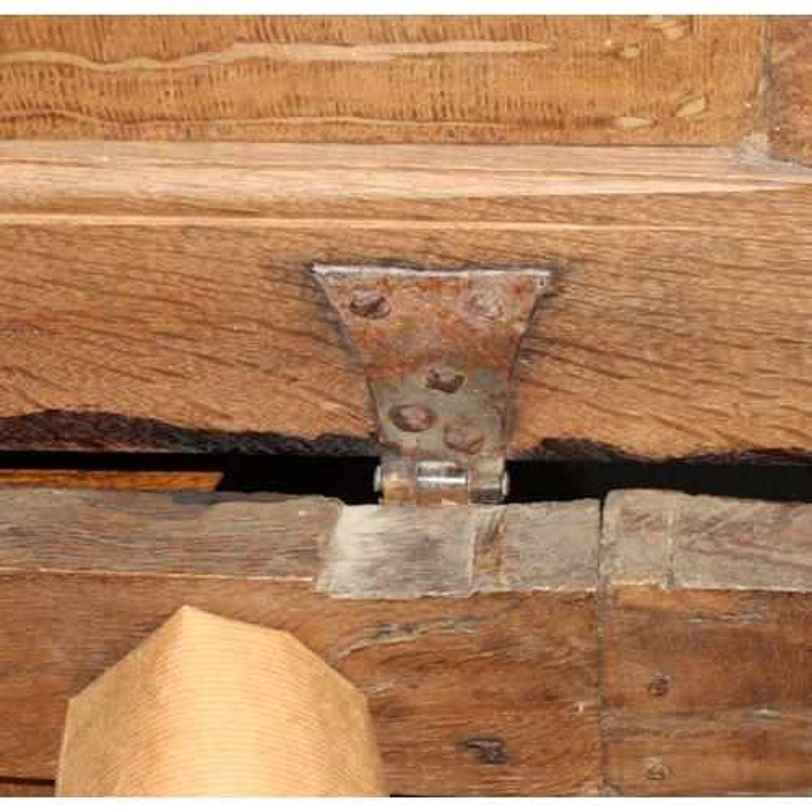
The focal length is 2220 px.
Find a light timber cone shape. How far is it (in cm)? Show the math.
Location: (220, 720)
Edge pixels: (67, 720), (369, 720)
Size in pixels = 369 - 67 = 302 px
Real size ≈ 6.9 cm
Distance from the camera = focal length × real size / size in pixels = 2220 × 6.9 / 302 = 50.7 cm
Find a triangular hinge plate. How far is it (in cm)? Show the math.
Location: (437, 371)
Edge pixels: (424, 272), (455, 502)
Size in pixels = √((455 - 424)² + (502 - 272)²) = 232 px
Real size ≈ 5.6 cm
Distance from the camera = focal length × real size / size in pixels = 2220 × 5.6 / 232 = 53.6 cm
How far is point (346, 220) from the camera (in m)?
0.515
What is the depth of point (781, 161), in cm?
49.9
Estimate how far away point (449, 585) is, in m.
0.526
